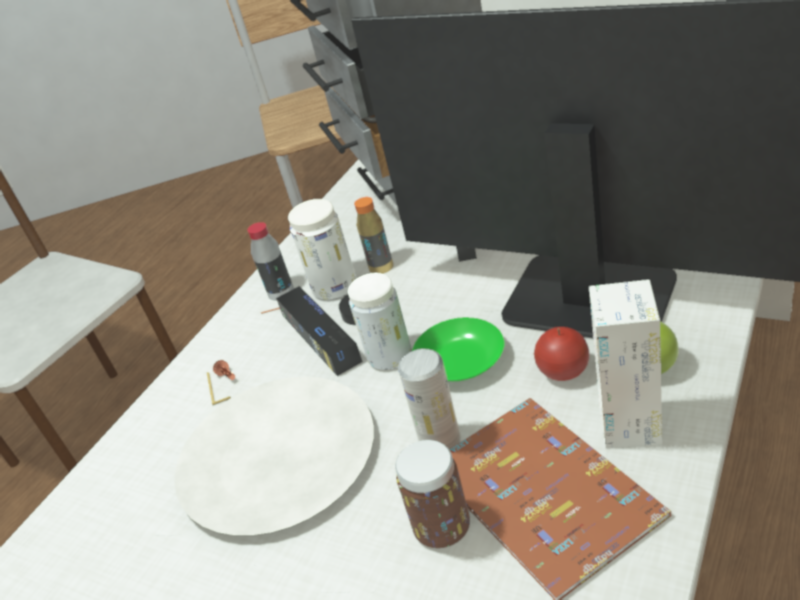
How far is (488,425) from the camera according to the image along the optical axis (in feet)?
3.26

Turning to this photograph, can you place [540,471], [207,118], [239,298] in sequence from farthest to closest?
1. [207,118]
2. [239,298]
3. [540,471]

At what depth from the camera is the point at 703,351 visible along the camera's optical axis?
103.1cm

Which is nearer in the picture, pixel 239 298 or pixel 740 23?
pixel 740 23

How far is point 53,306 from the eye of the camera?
6.602 ft

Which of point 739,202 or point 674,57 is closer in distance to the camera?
point 674,57

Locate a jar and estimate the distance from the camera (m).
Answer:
[322,249], 1.226 m

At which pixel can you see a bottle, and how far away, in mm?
(269, 261), 1273 mm

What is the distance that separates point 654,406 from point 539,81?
40.8cm

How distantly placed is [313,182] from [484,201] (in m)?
2.20

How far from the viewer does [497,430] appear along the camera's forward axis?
0.98 metres

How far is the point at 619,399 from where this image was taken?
890 mm

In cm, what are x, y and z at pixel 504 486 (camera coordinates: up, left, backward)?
(-21.2, -11.9, -91.6)

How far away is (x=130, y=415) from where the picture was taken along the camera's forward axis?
46.01 inches

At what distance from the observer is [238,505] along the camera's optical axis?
38.62 inches

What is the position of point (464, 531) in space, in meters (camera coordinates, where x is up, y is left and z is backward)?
(-0.252, -0.070, -0.877)

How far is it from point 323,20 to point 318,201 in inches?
11.49

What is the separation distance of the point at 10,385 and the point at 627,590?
58.41 inches

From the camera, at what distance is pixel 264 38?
266.9 centimetres
